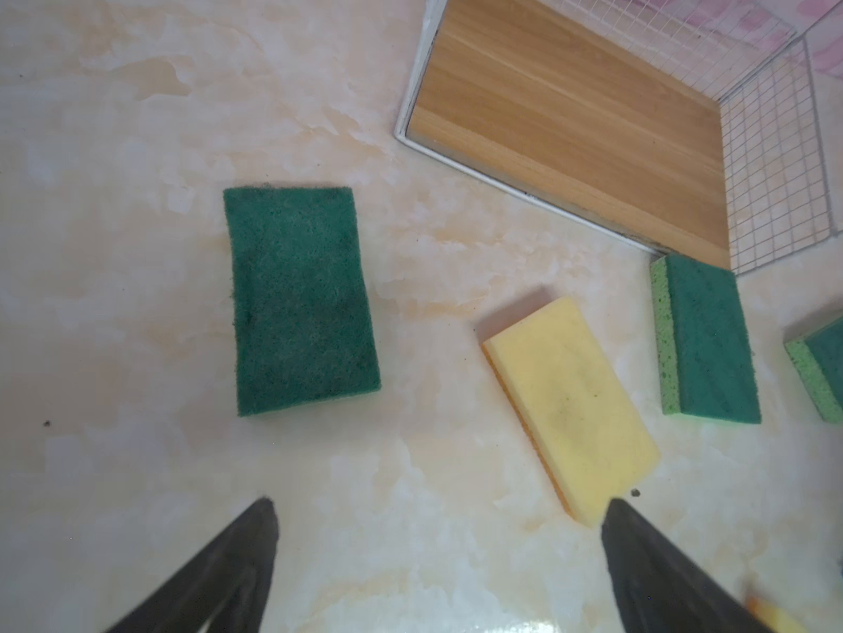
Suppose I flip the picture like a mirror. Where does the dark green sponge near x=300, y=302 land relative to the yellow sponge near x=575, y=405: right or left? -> Right
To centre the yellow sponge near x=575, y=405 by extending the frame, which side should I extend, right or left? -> Right
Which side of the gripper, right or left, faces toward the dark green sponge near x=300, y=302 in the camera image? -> Left
